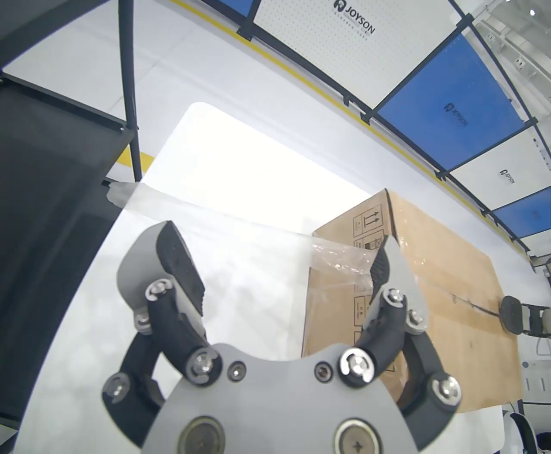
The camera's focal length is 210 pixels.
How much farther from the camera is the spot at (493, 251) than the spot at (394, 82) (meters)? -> Roughly 1.0 m farther from the camera.
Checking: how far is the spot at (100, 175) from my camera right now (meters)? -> 0.5 m or so.
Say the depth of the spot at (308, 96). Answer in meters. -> About 1.9 m.
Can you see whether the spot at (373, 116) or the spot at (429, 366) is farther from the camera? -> The spot at (373, 116) lies farther out.
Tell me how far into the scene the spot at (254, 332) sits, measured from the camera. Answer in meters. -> Looks like 0.3 m.
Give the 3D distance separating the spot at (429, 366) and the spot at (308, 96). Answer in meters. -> Best guess: 2.2 m.
